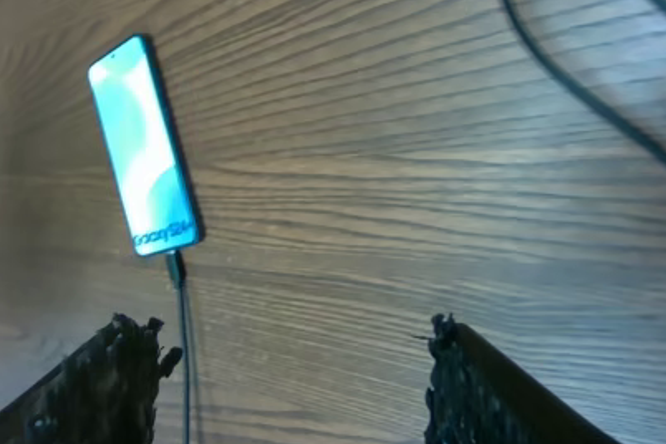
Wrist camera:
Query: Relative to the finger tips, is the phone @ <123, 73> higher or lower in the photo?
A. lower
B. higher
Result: B.
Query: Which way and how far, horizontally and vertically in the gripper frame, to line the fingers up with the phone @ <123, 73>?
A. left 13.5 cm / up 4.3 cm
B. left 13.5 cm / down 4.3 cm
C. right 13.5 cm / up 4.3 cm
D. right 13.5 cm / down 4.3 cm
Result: B.
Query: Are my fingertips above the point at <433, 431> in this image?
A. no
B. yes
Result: B.
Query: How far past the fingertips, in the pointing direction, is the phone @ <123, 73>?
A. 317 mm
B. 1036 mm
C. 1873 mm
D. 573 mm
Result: A.
